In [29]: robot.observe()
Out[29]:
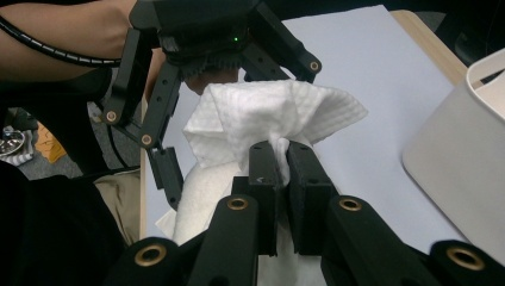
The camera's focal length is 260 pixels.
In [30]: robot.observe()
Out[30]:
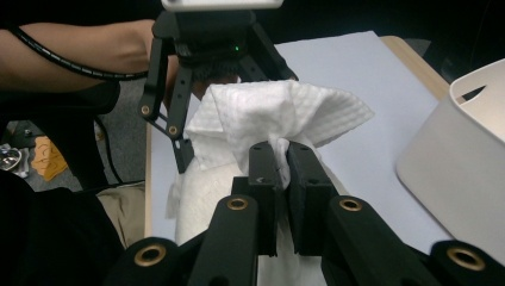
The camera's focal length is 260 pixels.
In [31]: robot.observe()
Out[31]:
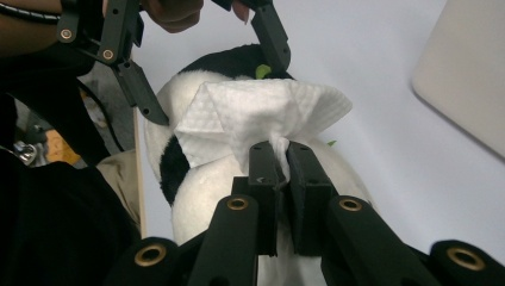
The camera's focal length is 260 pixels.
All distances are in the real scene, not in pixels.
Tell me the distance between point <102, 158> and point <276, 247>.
60.7 centimeters.
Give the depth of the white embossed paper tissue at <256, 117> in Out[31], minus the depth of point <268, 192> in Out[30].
2.4 centimeters.
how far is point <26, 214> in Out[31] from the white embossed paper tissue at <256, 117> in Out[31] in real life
33.6 centimeters.
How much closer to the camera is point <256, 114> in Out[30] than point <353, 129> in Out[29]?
28.4 centimeters.
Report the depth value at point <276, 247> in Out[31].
8.4 centimeters.
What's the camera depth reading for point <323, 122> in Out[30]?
12.5 centimeters.
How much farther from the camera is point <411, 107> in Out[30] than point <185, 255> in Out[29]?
39.4 centimeters.
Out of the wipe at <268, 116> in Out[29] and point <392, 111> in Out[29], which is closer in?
The wipe at <268, 116> in Out[29].
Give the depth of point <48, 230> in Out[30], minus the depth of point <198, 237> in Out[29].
26.6 centimeters.
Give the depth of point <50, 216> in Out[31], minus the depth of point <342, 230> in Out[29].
24.9 centimeters.
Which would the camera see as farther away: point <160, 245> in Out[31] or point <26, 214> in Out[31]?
Point <26, 214> in Out[31].
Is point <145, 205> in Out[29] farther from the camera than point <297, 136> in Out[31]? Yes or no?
Yes.
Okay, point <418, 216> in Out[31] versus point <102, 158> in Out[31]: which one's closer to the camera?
Point <418, 216> in Out[31].
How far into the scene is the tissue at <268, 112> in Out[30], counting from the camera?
10.0 centimeters.
